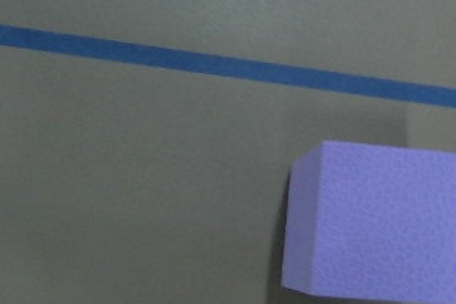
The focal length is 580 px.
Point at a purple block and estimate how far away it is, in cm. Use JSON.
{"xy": [377, 214], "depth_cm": 21.9}
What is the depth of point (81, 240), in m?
0.270
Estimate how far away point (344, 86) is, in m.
0.283
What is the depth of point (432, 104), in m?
0.285
